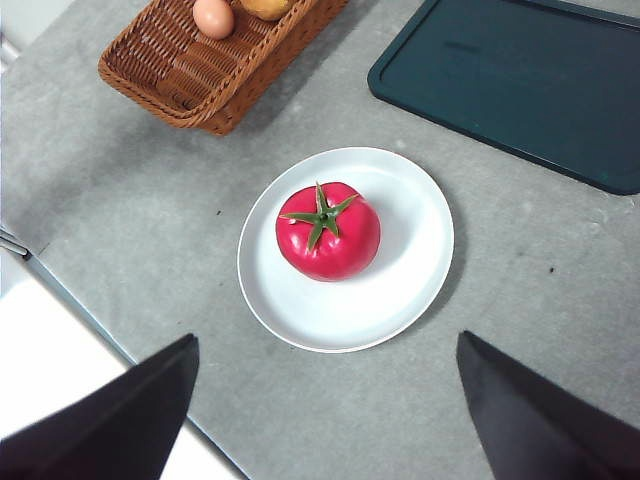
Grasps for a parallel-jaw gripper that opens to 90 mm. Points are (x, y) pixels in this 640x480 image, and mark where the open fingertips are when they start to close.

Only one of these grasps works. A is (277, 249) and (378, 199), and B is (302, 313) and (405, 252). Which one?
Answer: A

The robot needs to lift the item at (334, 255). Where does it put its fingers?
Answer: [[282, 266], [376, 200]]

